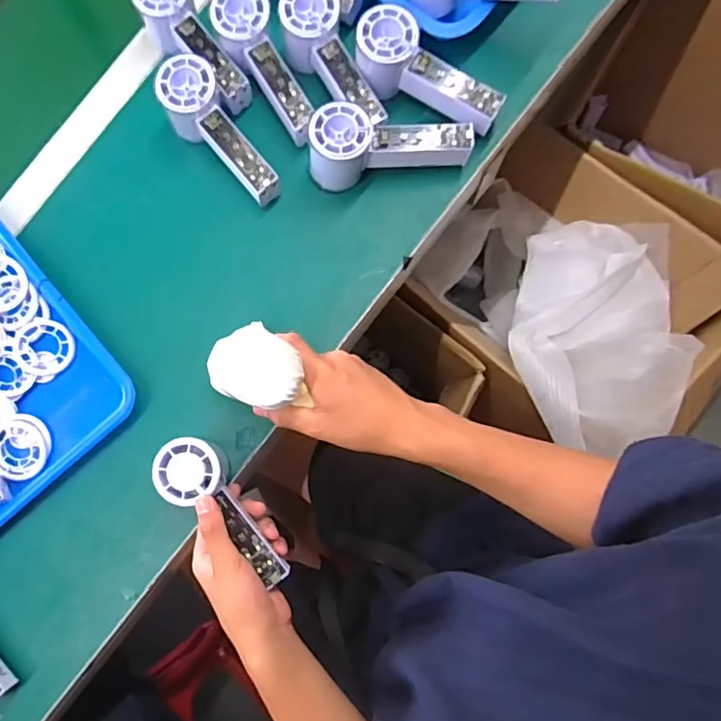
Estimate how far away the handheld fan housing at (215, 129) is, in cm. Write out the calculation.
Edge pixels: (168, 57), (261, 207)
True size ≈ 17.5 cm
Size in pixels = √((261 − 168)² + (207 − 57)²) = 176 px
Focal length ≈ 540 px
Depth = focal length × true size ÷ size in pixels = 540 × 17.5 ÷ 176 = 53.7 cm
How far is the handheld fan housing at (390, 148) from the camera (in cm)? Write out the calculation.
Edge pixels: (308, 147), (473, 147)
True size ≈ 15.7 cm
Size in pixels = 473 − 308 = 165 px
Depth = focal length × true size ÷ size in pixels = 540 × 15.7 ÷ 165 = 51.4 cm
